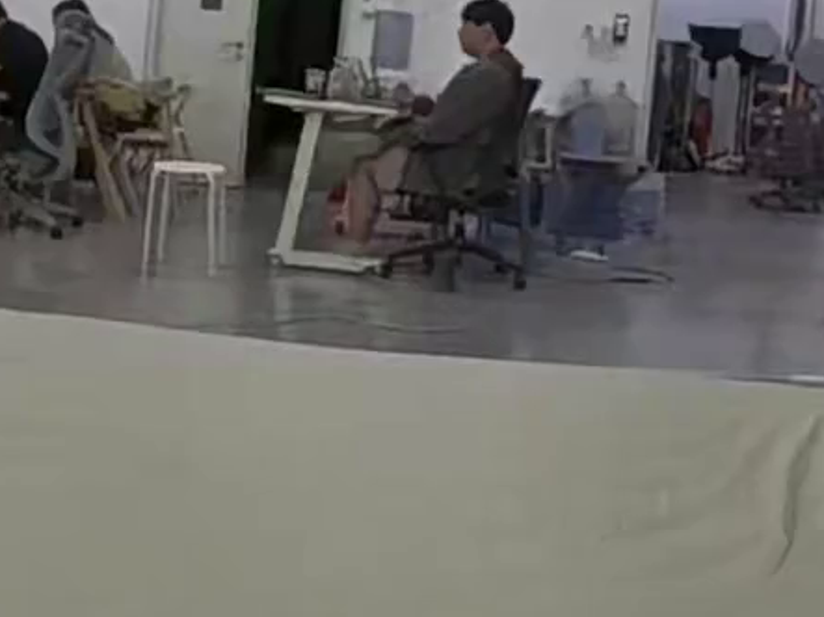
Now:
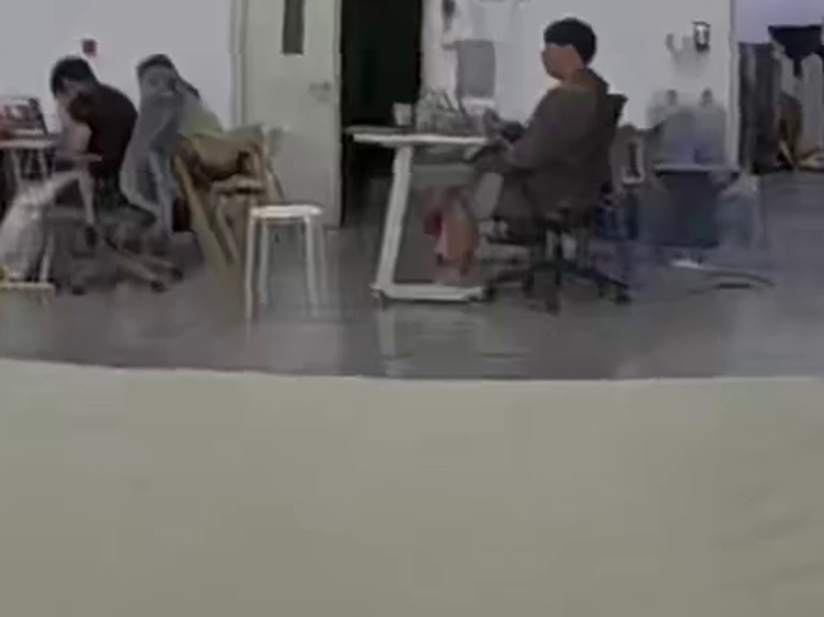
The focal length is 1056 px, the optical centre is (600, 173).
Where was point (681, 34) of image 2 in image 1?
[601, 25]
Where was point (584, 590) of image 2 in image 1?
[465, 567]
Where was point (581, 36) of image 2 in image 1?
[499, 16]
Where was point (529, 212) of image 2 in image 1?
[433, 189]
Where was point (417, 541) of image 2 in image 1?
[299, 507]
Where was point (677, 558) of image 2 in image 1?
[561, 542]
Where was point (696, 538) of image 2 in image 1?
[580, 523]
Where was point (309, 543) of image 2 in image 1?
[190, 501]
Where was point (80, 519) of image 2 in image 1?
out of view
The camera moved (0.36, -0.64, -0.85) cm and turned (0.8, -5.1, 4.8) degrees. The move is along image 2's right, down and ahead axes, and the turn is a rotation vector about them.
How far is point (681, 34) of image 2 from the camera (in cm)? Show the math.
Match in image 1: (601, 25)
Lens distortion: small
Corrected for the turn = (601, 25) rotated by (-0.8, 5.1, -4.8) degrees = (683, 36)
Shift in x = 683 - 681 = 2 px, too small to triangulate
Depth ~ 725.1 cm
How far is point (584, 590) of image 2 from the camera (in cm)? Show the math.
Match in image 1: (465, 567)
Lens distortion: too large to triangulate
Depth ~ 79.9 cm
